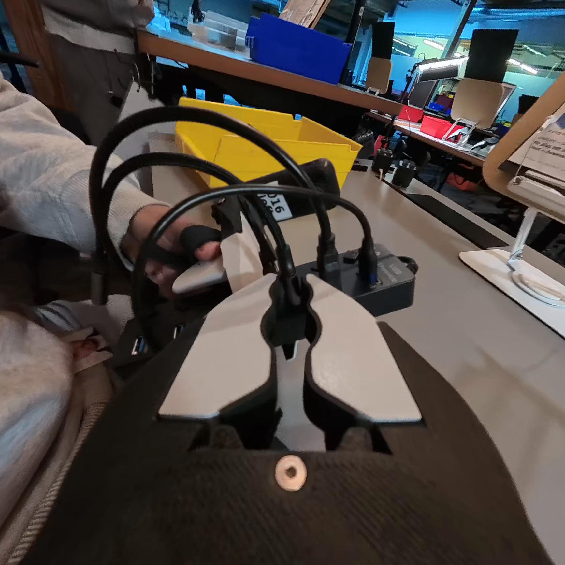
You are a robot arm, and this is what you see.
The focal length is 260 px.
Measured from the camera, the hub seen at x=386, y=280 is 15 centimetres away.
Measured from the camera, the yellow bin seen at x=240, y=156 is 41 centimetres away.
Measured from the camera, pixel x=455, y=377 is 25 centimetres away.
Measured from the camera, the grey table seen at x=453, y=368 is 26 centimetres away.
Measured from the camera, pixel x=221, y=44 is 123 centimetres away.
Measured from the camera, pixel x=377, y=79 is 243 centimetres away.
